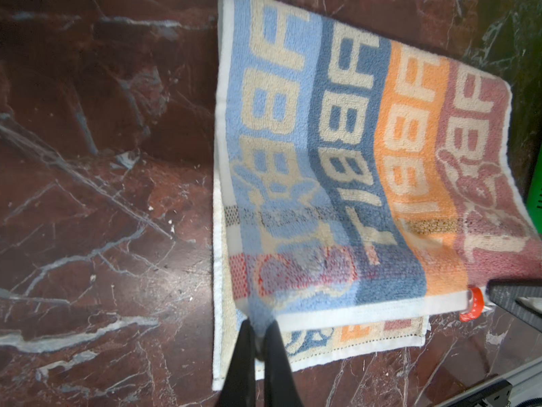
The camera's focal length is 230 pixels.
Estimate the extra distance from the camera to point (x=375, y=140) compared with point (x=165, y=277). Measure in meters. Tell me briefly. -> Just about 0.028 m.
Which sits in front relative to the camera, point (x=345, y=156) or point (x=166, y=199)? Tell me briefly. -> Point (x=166, y=199).
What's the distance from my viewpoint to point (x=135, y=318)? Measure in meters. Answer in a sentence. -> It's roughly 0.167 m from the lens.
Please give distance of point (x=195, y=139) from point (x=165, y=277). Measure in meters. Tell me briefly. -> approx 0.098 m
